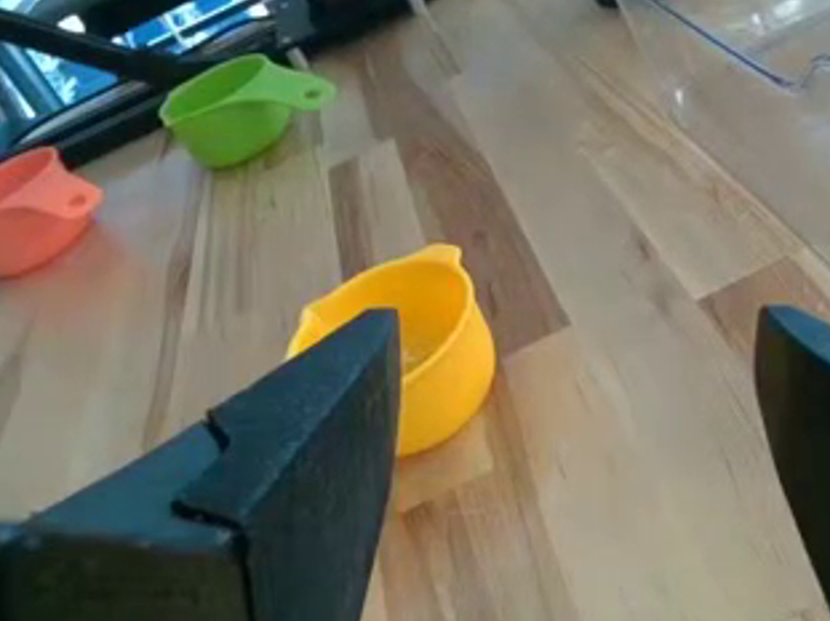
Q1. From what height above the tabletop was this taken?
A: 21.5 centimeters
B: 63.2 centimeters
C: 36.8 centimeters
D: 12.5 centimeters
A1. A: 21.5 centimeters

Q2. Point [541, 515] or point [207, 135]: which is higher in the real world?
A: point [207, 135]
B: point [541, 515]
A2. A: point [207, 135]

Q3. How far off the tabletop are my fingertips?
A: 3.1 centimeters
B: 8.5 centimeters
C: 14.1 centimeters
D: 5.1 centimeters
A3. C: 14.1 centimeters

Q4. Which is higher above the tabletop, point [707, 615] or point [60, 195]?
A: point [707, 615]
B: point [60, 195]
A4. B: point [60, 195]

